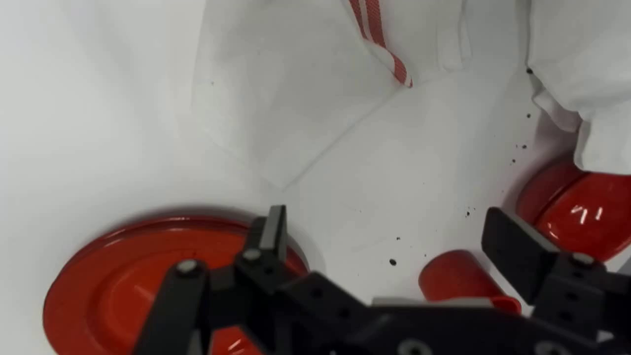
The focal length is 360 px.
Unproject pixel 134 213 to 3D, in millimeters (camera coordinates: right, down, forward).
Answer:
(-161, 31, 324)

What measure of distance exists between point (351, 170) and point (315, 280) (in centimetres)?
25.2

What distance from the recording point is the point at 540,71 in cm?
30.6

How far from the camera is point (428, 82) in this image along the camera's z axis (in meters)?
0.310

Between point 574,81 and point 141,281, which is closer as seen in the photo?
point 574,81

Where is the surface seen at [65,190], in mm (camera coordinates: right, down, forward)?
(-207, 9, 300)

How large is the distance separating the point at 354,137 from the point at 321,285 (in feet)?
0.793

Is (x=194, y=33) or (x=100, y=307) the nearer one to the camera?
(x=194, y=33)

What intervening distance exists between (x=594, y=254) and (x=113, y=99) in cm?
50.3

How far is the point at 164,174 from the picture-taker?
310 millimetres

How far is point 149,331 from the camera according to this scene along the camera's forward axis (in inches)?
3.22

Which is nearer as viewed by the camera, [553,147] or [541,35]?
[541,35]

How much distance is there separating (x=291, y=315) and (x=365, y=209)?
287 mm

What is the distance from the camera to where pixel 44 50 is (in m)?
0.244

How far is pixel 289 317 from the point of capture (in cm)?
9.4

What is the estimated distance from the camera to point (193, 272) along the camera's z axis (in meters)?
0.104

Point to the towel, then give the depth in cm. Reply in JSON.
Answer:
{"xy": [296, 88], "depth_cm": 29.0}

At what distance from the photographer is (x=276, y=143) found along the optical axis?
314mm
